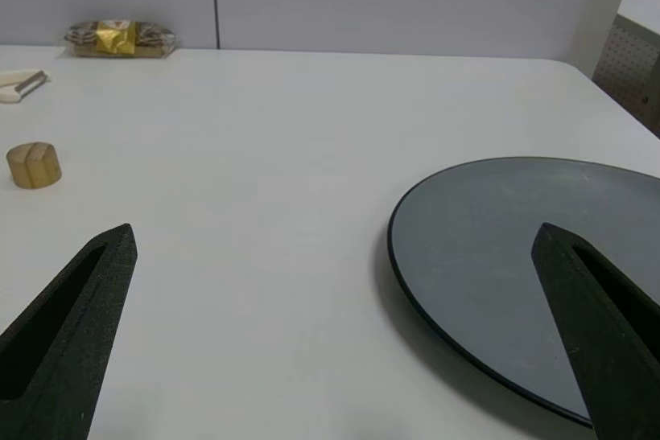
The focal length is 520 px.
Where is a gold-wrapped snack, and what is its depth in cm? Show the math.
Location: (99, 37)
Edges: (64, 37), (175, 39)
Size in pixels = √((175 − 64)² + (39 − 37)²) = 111 px
True size ≈ 12.1 cm
Distance = focal length × true size / size in pixels = 520 × 12.1 / 111 = 56.7 cm
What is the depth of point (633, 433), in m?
0.08
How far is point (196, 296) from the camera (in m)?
0.28
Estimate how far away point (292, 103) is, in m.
0.48
